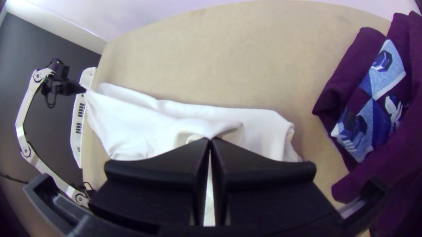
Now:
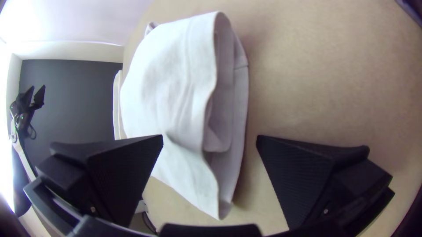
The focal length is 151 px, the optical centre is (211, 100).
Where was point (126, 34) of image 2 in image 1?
[113, 33]
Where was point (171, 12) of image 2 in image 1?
[177, 66]
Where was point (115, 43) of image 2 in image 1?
[99, 36]
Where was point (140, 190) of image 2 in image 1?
on the gripper
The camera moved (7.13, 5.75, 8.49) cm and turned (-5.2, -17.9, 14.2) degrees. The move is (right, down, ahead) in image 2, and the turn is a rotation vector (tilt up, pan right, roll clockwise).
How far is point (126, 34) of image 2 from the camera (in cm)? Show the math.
Same point in image 1: (113, 33)
Lens distortion: too large to triangulate
Depth ≈ 76.2 cm
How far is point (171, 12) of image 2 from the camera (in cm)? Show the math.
Same point in image 1: (177, 66)
Lens distortion: too large to triangulate
Depth ≈ 21.3 cm
